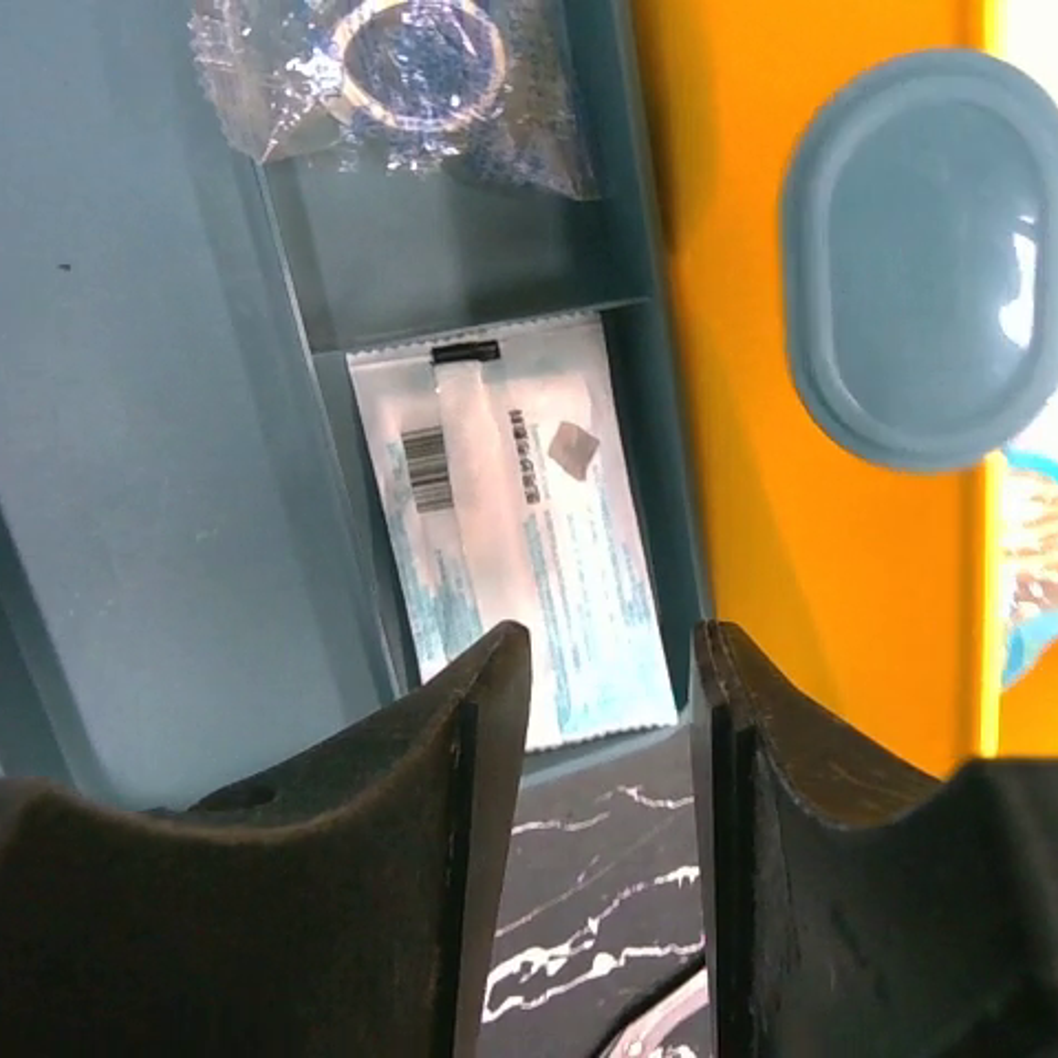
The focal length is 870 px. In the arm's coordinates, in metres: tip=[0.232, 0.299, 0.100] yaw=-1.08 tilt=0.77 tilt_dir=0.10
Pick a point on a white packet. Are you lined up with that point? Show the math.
White packet: pixel (494, 452)
Going straight down, the gripper lands at: (521, 562)
Offset right in the image: about -0.006 m
Offset up in the image: about 0.026 m
Image right, in the arm's axes = (cos(yaw), sin(yaw)) = (cos(-1.08), sin(-1.08)) = (0.471, -0.882)
Image up, in the arm's axes = (-sin(yaw), cos(yaw)) = (0.882, 0.471)
Move = offset right * image right + offset up * image up = -0.006 * (0.471, -0.882) + 0.026 * (0.882, 0.471) = (0.020, 0.018) m
Target = tip + move = (0.232, 0.299) + (0.020, 0.018) = (0.252, 0.317) m
Distance to move = sqrt(0.020^2 + 0.018^2) = 0.027 m
Lined up (within 0.02 m)? 0.027 >= 0.02, so no
